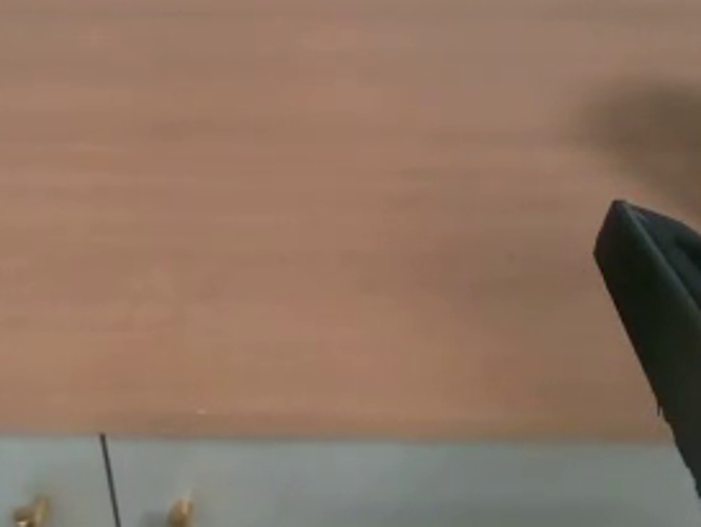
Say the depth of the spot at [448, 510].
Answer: 0.480 meters
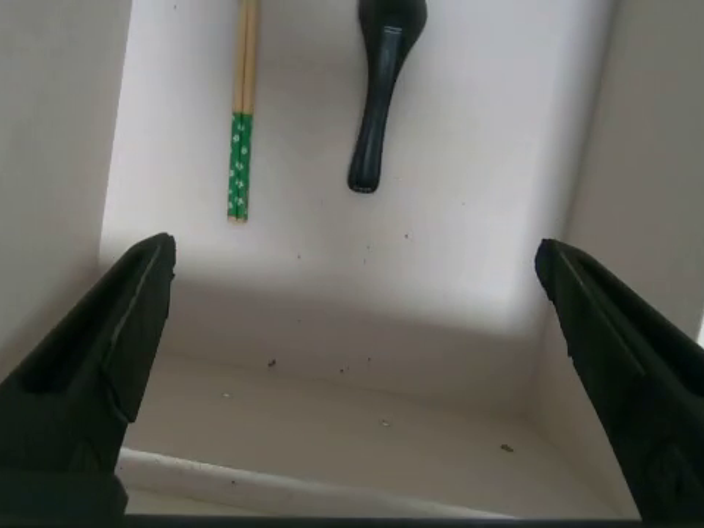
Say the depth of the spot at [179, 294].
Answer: 0.333 meters
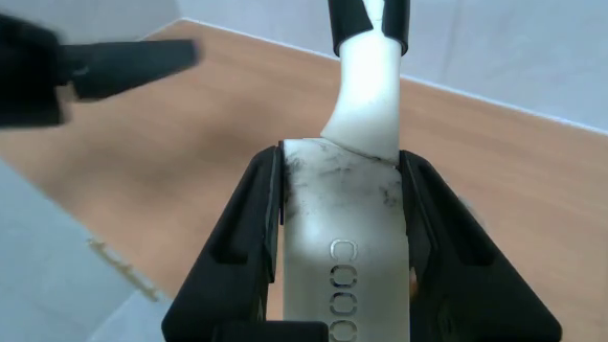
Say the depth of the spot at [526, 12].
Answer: 0.552 meters
